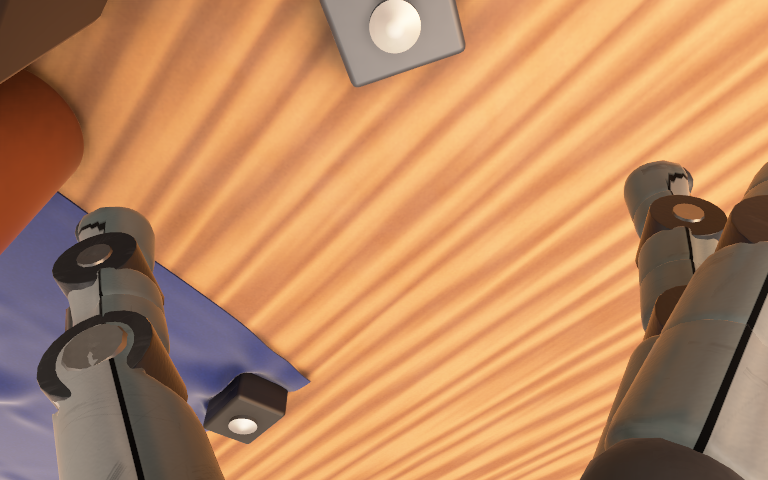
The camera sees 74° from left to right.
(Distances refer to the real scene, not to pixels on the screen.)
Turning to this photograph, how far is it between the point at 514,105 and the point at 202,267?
0.656ft

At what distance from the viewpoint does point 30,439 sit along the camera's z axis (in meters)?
0.416

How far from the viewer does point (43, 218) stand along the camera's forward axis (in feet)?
0.923

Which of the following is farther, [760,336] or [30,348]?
[30,348]

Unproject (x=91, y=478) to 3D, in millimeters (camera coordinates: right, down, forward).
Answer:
(-37, 30, 65)

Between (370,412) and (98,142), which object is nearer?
(98,142)

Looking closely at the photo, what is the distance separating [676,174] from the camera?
11.2 cm

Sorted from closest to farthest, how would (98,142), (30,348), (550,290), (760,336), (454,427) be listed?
(760,336), (98,142), (550,290), (30,348), (454,427)

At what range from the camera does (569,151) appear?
0.863 ft

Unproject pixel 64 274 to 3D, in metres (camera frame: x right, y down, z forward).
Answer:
(-0.063, 0.007, 0.100)

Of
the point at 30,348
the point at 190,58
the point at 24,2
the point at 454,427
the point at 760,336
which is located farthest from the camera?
the point at 454,427

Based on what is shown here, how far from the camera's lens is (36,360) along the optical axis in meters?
0.355

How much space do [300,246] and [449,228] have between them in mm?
87

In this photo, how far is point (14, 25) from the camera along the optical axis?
0.140m

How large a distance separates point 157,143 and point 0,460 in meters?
0.366

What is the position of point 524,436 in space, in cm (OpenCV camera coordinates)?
(11.8, 16.5, 42.9)

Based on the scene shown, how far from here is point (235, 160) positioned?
0.262m

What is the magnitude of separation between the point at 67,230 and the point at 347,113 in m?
0.174

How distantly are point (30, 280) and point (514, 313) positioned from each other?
0.303 meters

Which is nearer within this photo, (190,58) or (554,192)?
(190,58)

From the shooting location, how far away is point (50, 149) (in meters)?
0.222

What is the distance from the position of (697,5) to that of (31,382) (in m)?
0.465

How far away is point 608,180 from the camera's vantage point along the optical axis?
0.900 feet
